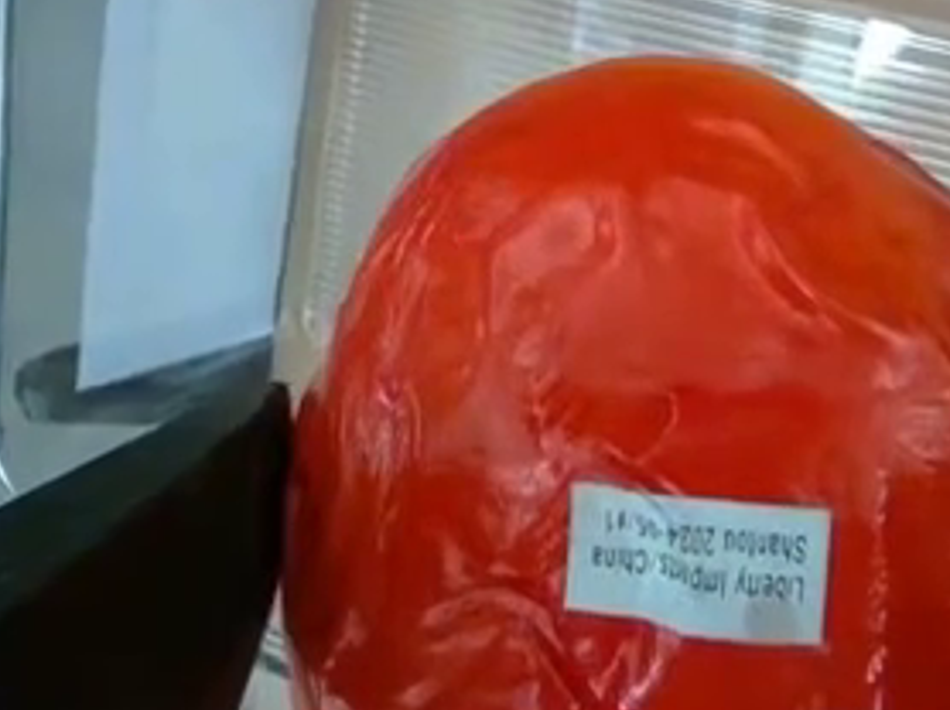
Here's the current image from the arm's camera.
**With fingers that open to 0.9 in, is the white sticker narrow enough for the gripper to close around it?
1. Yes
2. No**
1. Yes

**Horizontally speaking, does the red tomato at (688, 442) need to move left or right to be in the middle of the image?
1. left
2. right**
1. left

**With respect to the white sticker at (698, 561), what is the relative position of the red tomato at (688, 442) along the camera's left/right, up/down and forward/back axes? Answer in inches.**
Left: 0.0 in, up: 0.3 in, forward: 0.0 in.

